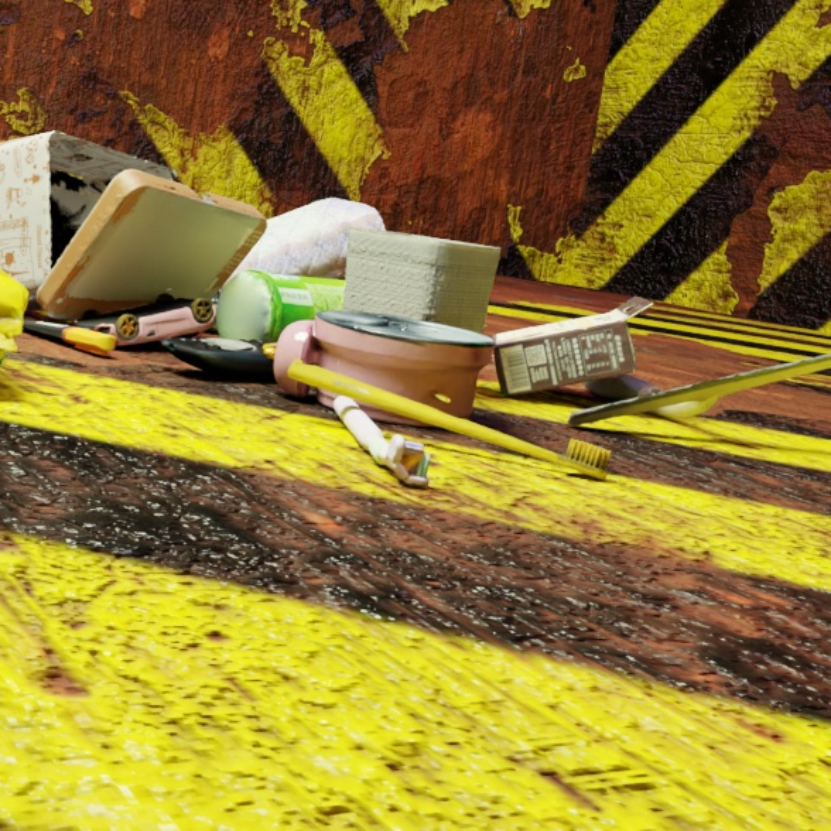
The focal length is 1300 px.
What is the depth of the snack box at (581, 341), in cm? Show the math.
Edges: (494, 346), (651, 304)
Physical size ≈ 13.1 cm
Apparent size = sqrt((651 - 494)^2 + (346 - 304)^2) = 163 px
Distance from the camera = focal length * physical size / apparent size = 1300 * 13.1 / 163 = 104.5 cm
